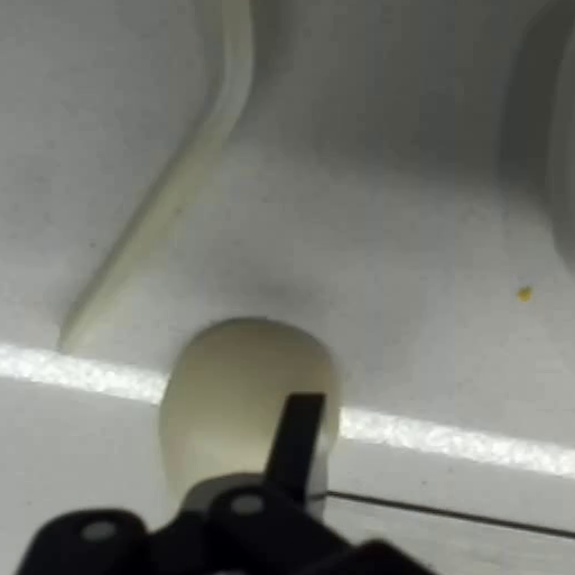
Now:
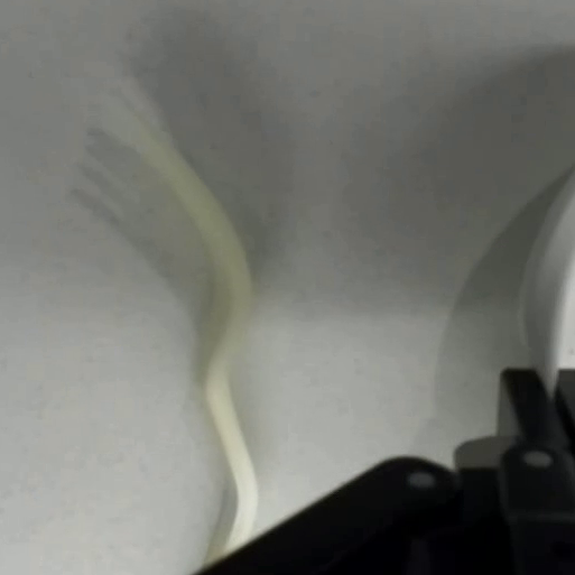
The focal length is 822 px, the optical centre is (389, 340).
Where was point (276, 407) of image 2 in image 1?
out of view
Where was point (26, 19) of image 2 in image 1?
out of view
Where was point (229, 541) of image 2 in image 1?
[202, 137]
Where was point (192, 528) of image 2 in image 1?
[165, 111]
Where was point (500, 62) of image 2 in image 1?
out of view
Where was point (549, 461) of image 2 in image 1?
on the gripper
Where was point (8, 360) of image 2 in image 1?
out of view
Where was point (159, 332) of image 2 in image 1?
out of view
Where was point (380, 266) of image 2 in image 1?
out of view
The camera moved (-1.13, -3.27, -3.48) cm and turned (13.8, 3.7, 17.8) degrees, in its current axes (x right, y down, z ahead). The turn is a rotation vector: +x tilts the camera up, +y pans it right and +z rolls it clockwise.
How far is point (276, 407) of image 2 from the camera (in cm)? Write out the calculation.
Match in image 1: out of view, so can't triangulate
Depth ≈ 18.6 cm
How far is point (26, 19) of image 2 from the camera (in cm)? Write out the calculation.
Match in image 1: out of view, so can't triangulate
Depth ≈ 16.8 cm
